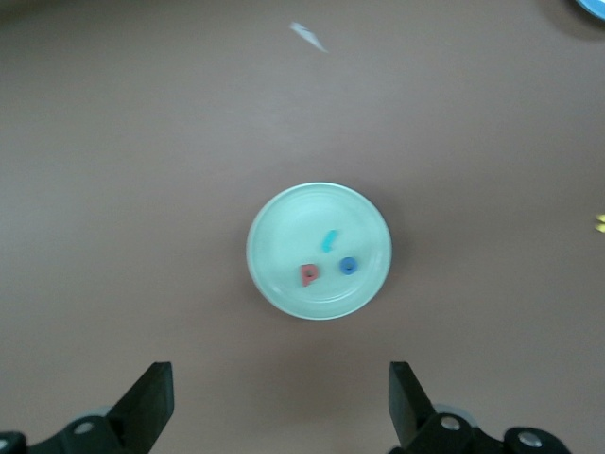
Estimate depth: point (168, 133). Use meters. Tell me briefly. Measured from the camera, point (168, 133) is 0.504 m away.
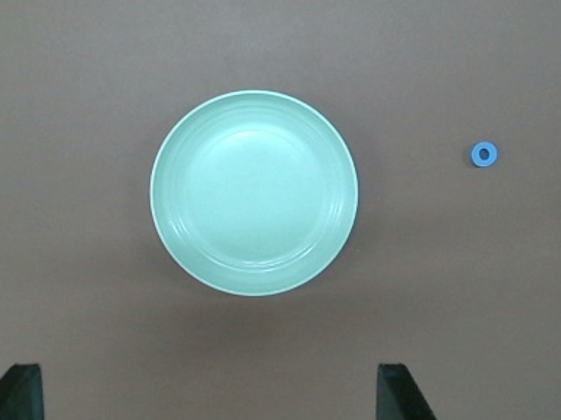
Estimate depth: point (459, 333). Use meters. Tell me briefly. Measured from the camera, point (459, 333) is 0.597 m away.
